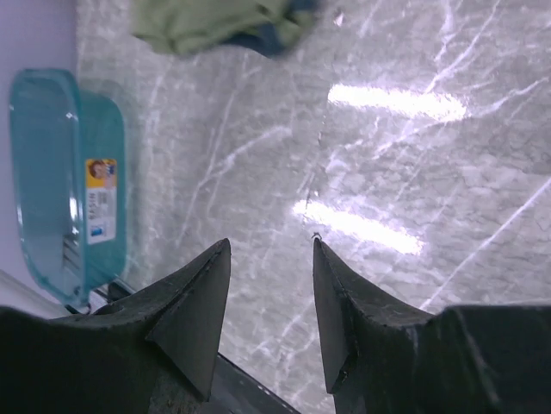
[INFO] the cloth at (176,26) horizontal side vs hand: left
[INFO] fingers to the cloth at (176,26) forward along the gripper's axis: 331 mm
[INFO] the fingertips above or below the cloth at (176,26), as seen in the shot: below
